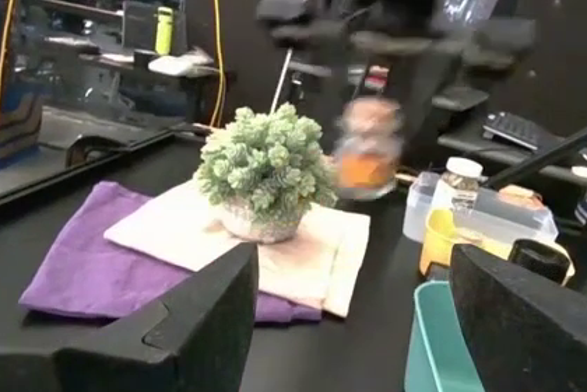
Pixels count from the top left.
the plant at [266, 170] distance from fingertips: 330 millimetres
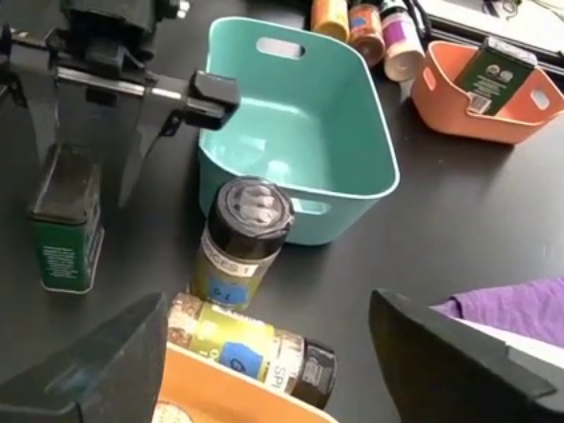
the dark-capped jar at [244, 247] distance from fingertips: 120 millimetres
